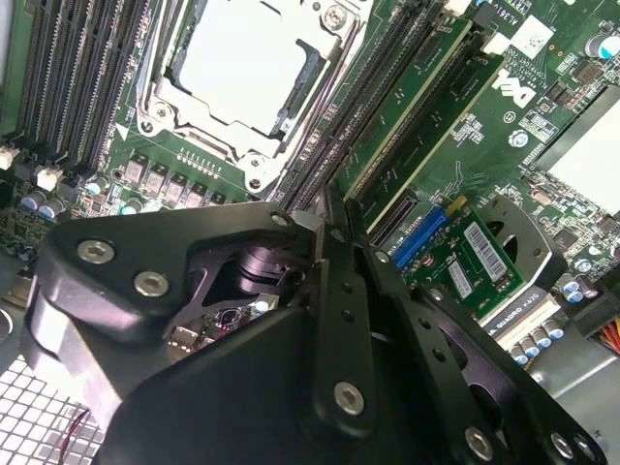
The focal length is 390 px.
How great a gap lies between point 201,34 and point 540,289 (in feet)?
0.516

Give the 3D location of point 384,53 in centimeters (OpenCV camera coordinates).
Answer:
(3.1, -7.2, 15.6)

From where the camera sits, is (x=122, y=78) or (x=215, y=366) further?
(x=122, y=78)

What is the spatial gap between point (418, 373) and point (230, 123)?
0.131 meters

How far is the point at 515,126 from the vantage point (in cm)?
17.1

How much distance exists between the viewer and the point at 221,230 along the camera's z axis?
9.9cm

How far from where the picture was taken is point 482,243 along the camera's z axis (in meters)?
0.154

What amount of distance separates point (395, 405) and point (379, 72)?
0.131 meters

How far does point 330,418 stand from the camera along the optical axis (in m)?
0.060

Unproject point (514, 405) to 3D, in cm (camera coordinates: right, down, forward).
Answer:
(5.0, 4.3, 9.2)

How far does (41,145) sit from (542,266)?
0.716 ft

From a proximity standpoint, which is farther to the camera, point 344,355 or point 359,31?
point 359,31

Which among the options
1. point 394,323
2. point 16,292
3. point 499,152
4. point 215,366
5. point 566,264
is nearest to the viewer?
point 215,366

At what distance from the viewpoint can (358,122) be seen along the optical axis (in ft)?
0.561

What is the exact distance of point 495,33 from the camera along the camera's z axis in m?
0.134

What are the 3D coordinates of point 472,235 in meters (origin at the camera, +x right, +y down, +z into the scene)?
(0.069, 0.003, 0.162)

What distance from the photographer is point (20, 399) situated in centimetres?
32.1

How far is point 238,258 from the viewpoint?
0.113 meters

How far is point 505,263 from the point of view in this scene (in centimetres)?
13.9

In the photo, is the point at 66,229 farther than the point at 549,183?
No

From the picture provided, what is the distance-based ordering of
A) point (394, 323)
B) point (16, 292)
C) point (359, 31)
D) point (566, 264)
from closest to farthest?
point (394, 323) → point (566, 264) → point (359, 31) → point (16, 292)

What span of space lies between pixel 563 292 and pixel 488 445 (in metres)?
0.182

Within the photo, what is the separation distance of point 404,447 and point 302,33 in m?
0.142
